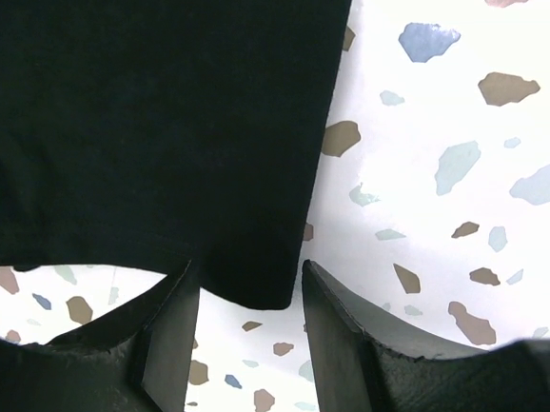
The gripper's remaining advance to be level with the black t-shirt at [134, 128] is 4 cm.
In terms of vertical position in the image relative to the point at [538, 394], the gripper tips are further up.
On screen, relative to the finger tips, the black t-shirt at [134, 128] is higher.
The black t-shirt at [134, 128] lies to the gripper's left.
